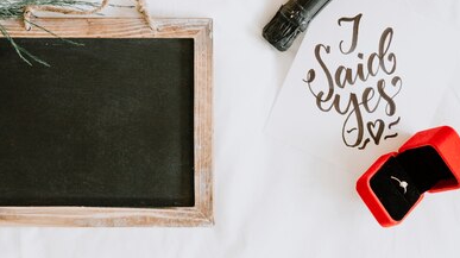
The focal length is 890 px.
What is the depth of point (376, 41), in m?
0.85
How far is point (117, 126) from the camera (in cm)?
84.7
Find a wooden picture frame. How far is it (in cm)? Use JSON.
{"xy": [90, 212], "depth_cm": 84.6}
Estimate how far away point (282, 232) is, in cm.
85.7
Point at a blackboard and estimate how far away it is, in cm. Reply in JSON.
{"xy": [92, 124], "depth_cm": 84.8}
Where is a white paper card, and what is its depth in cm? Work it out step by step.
Position in the image: (365, 76)
Edge pixels: (277, 138), (439, 21)
Size in the image = √((439 − 277)² + (138 − 21)²) = 200 px
Real size ≈ 19.0 cm
Distance from the camera = focal length × real size ÷ size in the image = 890 × 19.0 ÷ 200 = 84.5 cm
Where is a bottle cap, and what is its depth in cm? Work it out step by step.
Position in the image: (287, 25)
Edge pixels: (271, 44), (301, 6)
Size in the image = √((301 − 271)² + (44 − 6)²) = 48 px
Real size ≈ 4.5 cm
Distance from the camera = focal length × real size ÷ size in the image = 890 × 4.5 ÷ 48 = 83.4 cm
